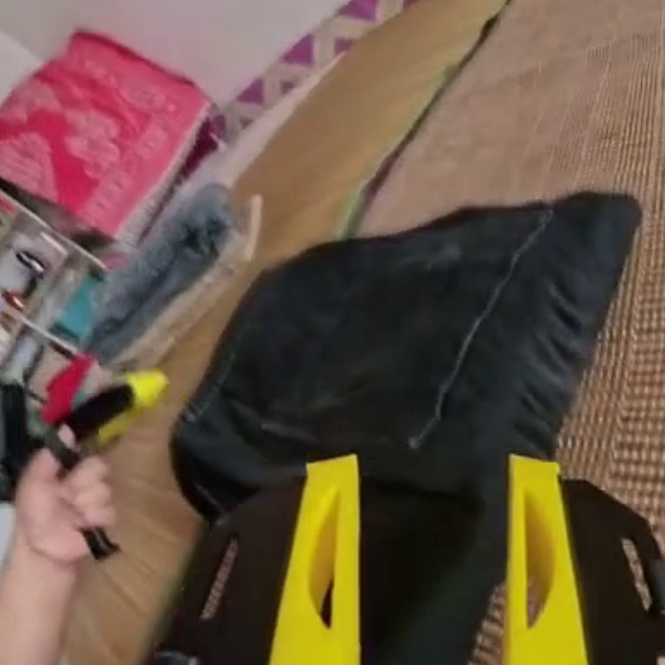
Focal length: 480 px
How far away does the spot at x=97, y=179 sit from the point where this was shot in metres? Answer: 3.28 meters
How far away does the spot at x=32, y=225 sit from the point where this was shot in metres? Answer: 3.44 meters
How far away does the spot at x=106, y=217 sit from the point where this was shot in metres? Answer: 3.32 meters
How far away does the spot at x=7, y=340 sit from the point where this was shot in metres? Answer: 3.24 meters
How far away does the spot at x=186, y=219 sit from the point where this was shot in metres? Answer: 1.24 meters
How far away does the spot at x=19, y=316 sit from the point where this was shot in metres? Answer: 3.33 meters
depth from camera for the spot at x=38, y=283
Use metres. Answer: 3.48 meters
